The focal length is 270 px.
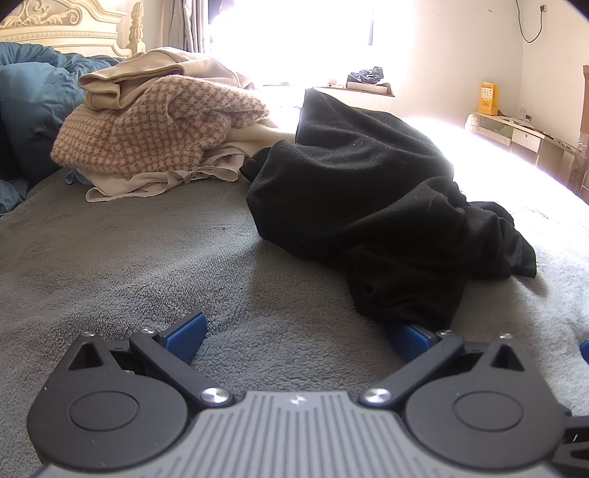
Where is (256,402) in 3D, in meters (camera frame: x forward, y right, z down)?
(0.063, -0.010, 0.038)

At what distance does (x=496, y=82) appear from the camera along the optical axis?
1.421 m

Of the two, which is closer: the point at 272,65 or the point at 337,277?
the point at 337,277

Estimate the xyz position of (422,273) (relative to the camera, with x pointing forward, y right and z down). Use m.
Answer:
(0.138, 0.068, 0.011)

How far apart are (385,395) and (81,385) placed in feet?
0.277

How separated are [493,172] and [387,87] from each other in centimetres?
174.8

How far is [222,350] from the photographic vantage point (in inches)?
5.15

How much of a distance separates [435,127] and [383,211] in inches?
44.33

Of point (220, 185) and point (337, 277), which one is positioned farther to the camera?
point (220, 185)

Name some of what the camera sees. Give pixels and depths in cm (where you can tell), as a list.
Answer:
- beige houndstooth knit [154, 128]: 27.1 cm
- blue duvet [29, 110]
- carved headboard [62, 22]
- small desk [515, 128]: 123.1 cm
- crumpled black garment [368, 198]: 17.4 cm
- grey fleece bed cover [129, 265]: 18.1 cm

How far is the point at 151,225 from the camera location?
0.227 meters

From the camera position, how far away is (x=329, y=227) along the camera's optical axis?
0.168m

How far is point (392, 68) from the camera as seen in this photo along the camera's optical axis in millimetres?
1662

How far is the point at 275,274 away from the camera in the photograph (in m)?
0.185

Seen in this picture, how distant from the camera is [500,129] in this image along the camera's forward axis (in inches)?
54.77

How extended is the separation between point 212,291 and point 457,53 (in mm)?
2336

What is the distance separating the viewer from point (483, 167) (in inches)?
18.71
